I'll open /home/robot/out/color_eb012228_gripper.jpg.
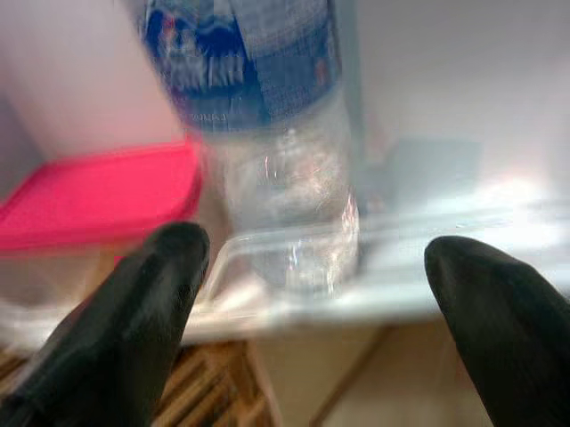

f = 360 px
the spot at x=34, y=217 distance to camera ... 16.8cm
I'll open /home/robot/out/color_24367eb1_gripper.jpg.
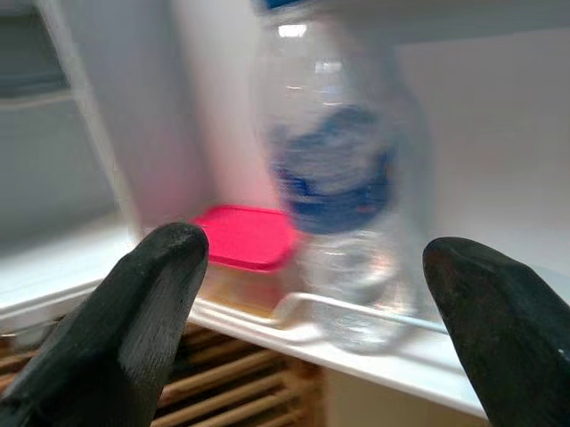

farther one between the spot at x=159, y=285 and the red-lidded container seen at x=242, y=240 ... the red-lidded container seen at x=242, y=240
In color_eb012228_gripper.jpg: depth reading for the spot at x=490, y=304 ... 7.2cm
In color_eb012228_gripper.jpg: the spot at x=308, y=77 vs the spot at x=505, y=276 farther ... the spot at x=308, y=77
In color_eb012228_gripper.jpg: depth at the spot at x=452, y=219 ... 19.4cm
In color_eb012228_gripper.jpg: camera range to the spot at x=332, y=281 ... 18.7cm
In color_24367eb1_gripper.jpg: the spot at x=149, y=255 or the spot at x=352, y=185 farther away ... the spot at x=352, y=185
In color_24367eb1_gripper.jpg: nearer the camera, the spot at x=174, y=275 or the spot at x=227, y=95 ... the spot at x=174, y=275
